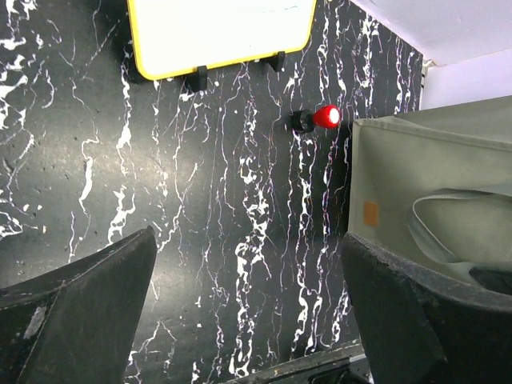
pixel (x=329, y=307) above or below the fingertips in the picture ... below
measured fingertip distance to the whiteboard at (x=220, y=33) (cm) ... 32.9
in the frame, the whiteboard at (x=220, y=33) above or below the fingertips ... above
